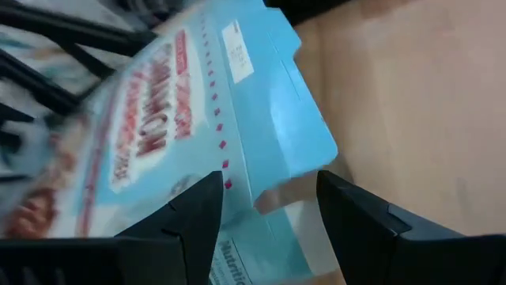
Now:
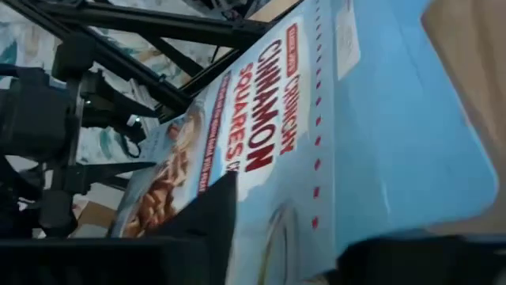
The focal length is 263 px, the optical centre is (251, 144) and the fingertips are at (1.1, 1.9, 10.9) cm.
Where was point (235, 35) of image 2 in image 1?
[131, 44]
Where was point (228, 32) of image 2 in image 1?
[124, 41]
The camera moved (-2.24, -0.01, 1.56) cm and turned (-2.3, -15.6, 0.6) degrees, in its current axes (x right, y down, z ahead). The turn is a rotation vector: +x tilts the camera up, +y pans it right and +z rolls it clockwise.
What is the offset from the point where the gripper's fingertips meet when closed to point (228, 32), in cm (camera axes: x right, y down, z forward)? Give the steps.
Match in image 1: (124, 41)
Lens distortion: small, but the point shifts too little to triangulate reliably
Estimated depth ≈ 28.2 cm
Right of the camera = (x - centre x) * depth / focal length = (228 - 251) * 28.2 / 263 = -2.5 cm
Down from the camera = (y - centre y) * depth / focal length = (32 - 144) * 28.2 / 263 = -12.0 cm
Offset = (right, down, depth) - fingertips = (-2.5, -12.0, 28.2) - (1.1, 1.9, 10.9) = (-3.6, -13.9, 17.3) cm
Would the fingertips close on that exact spot? no
